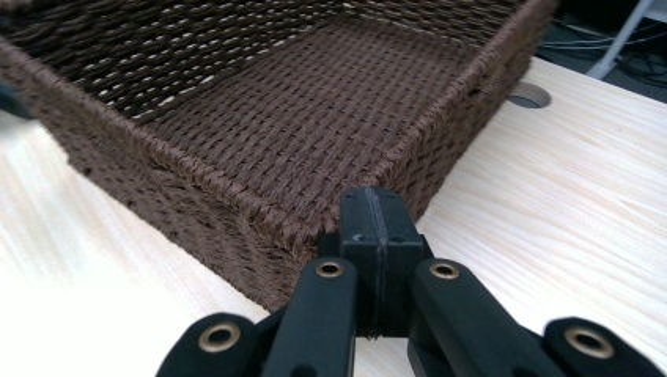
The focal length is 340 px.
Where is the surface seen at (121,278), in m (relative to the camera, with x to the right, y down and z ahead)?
(-0.139, 0.060, 0.223)

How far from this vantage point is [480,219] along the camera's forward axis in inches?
10.03

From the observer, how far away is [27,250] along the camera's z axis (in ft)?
0.777

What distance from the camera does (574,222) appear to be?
9.95 inches

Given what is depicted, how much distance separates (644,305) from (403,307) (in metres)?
0.227

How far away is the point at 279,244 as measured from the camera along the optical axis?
0.369 feet

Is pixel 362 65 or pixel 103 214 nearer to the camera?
pixel 103 214

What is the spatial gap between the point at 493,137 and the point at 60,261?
0.357 meters

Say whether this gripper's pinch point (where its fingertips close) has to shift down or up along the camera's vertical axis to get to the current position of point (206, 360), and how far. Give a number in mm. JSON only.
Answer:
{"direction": "down", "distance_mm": 19}

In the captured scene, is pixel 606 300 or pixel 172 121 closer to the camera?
pixel 606 300

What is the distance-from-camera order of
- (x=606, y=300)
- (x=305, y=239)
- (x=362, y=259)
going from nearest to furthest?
1. (x=362, y=259)
2. (x=305, y=239)
3. (x=606, y=300)

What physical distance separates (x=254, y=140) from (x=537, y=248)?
9.18 inches

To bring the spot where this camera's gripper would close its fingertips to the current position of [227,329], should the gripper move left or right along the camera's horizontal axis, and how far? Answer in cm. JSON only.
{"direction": "left", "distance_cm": 2.6}

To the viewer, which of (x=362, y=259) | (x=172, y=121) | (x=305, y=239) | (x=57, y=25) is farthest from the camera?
(x=172, y=121)

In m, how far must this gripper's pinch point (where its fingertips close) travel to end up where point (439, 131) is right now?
0.086

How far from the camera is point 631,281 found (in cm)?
22.1

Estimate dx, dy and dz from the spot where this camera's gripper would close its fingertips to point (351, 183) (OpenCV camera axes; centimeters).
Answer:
(0.5, -1.1, 15.0)

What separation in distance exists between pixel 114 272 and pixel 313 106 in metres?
0.211

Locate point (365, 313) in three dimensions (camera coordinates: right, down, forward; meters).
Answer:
(0.008, 0.029, 0.078)

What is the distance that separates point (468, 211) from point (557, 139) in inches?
5.26

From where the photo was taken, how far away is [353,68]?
1.216 ft

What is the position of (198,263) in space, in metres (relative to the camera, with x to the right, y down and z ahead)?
(-0.091, 0.051, 0.231)

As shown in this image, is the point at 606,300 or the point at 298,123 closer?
the point at 606,300

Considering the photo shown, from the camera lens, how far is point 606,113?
338 millimetres

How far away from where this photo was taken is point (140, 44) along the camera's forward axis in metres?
0.282

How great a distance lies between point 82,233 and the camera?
0.808ft

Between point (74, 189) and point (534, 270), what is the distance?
350 mm
